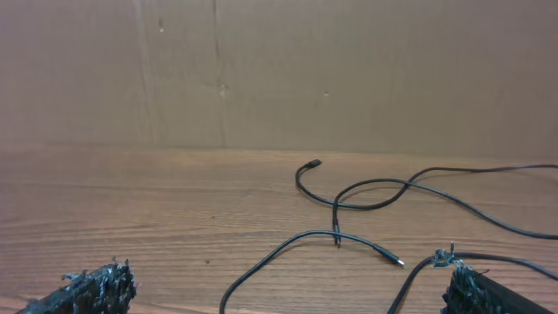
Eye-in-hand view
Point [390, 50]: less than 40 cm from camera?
no
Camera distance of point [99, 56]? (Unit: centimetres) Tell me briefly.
Measured from the camera, point [99, 56] is 61.0 cm away.
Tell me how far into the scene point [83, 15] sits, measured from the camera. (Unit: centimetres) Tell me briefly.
From the lens, point [83, 15] is about 58.3 cm away.
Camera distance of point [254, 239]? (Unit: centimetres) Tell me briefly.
The camera sees point [254, 239] at a depth of 39.4 cm.
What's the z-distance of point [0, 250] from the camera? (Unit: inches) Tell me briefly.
The depth of point [0, 250] is 15.3 in.
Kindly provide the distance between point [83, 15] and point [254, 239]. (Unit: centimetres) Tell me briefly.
Measured point to point, point [83, 15] and point [254, 239] are 50.5 cm apart.
